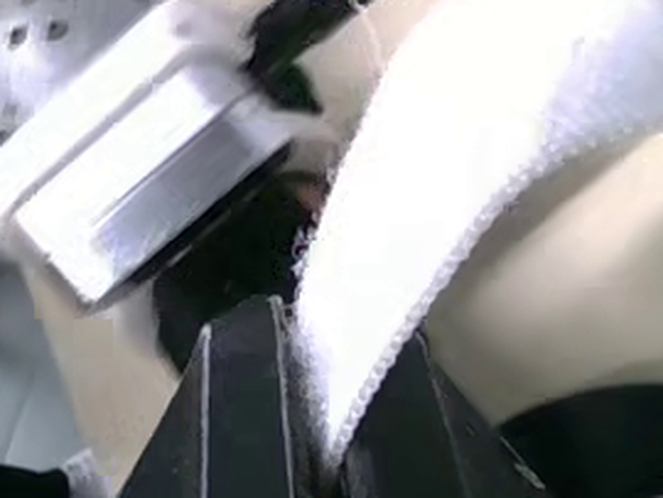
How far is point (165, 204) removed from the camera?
0.141 metres

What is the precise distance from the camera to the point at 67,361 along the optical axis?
293 millimetres

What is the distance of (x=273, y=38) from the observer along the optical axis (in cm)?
15.2

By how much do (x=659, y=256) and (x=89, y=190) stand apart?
0.138 metres

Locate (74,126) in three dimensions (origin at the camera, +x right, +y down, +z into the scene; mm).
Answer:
(-38, -18, 137)

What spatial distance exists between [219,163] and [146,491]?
0.081 m

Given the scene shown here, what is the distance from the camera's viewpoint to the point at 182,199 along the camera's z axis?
5.57 inches

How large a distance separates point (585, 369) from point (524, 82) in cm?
15.3

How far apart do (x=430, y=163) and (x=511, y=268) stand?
0.551ft

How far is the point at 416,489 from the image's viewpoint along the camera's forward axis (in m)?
0.067

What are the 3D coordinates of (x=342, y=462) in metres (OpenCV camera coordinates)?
(0.001, 0.016, 0.071)

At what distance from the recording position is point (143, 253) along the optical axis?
0.143m

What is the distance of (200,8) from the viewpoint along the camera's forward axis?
14.3 cm

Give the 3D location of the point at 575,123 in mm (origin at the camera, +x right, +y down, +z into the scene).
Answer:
(18, -9, 72)

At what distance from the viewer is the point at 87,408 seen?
0.279 meters

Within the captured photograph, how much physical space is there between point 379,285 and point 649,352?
154mm

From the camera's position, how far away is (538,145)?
7.0cm
